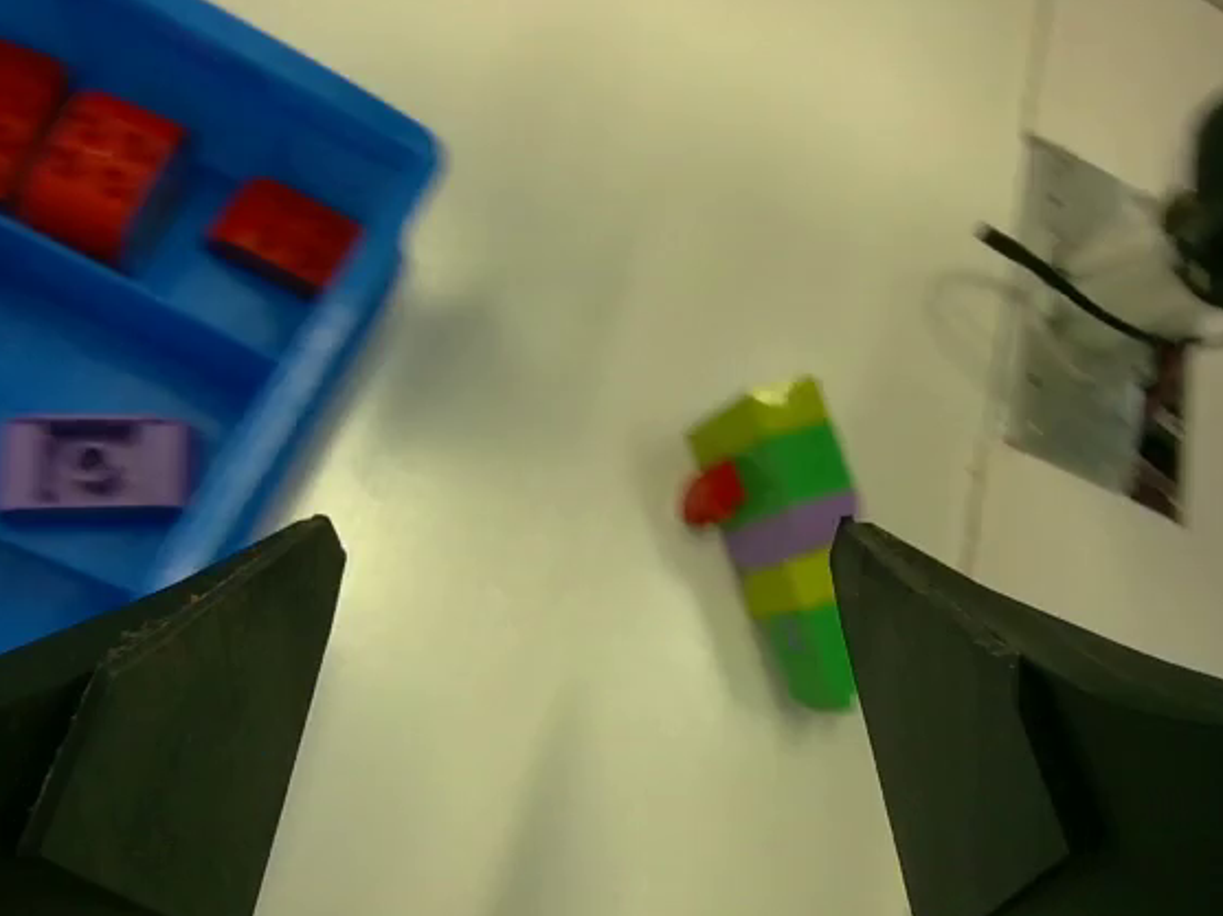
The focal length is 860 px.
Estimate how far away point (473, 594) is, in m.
0.338
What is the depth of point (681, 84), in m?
0.442
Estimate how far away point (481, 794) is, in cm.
31.9
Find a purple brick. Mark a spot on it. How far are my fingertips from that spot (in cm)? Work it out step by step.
Where the fingertips would meet: pixel (581, 543), depth ≈ 14.9 cm
Purple brick: pixel (64, 466), depth ≈ 28.3 cm
Forward = object depth − fingertip depth = 28.3 − 14.9 = 13.4 cm
Right of the fingertips ≈ -17.8 cm
Down from the fingertips ≈ -0.8 cm
Distance = √(forward² + right² + down²) = √(13.4² + (-17.8)² + (-0.8)²) = 22.3 cm
